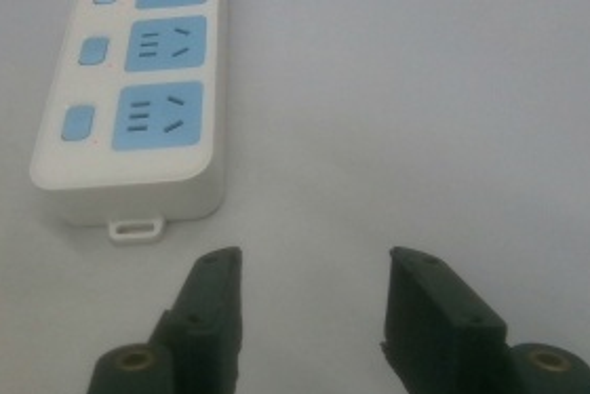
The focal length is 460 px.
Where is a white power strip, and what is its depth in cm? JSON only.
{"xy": [129, 150], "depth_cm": 17.4}
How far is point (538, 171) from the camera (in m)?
0.19
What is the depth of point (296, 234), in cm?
18.6
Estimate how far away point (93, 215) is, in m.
0.18
